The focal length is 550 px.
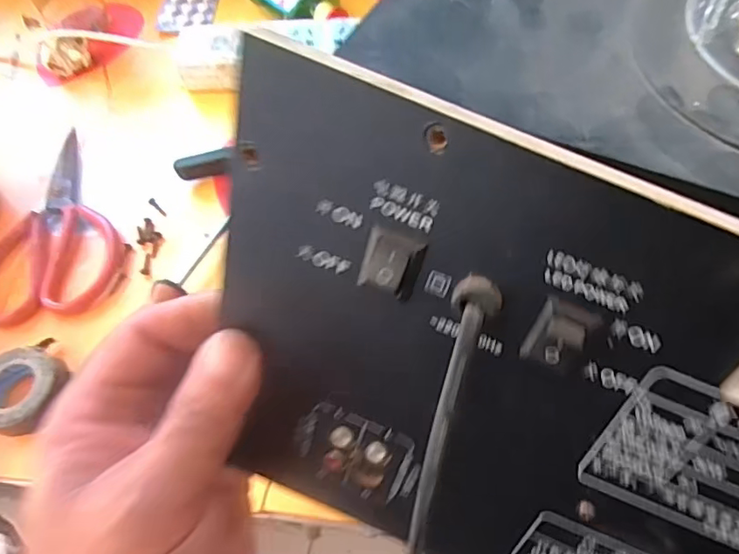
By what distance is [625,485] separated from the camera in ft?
0.55

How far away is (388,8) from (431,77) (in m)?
0.05

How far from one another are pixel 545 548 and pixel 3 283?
434 millimetres

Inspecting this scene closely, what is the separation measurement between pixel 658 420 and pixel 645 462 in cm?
1.7

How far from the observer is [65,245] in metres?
0.46

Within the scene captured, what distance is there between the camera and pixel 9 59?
601mm

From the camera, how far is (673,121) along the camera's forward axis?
0.18 m

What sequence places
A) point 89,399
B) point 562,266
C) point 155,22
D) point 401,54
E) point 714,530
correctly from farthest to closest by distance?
point 155,22 → point 401,54 → point 89,399 → point 714,530 → point 562,266

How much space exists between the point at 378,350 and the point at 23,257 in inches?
14.60

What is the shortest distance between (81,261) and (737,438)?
0.45 metres

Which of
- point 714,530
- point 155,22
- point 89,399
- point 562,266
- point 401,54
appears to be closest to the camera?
point 562,266

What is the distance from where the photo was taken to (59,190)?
18.62 inches

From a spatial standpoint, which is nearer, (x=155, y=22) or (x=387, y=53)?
(x=387, y=53)

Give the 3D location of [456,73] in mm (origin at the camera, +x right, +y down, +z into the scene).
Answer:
(34, -76, 213)

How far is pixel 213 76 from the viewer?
51.3 centimetres

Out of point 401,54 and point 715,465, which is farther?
point 401,54

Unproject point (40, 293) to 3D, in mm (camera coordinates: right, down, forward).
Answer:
(-236, 13, 430)

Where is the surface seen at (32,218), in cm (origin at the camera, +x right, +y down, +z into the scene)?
(-26.0, -4.4, 46.7)

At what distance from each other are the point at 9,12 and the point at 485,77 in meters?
0.69

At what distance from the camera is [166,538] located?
0.559 ft

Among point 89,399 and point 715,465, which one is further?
point 89,399

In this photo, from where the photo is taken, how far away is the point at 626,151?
18.1 centimetres

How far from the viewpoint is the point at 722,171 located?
17.0 cm
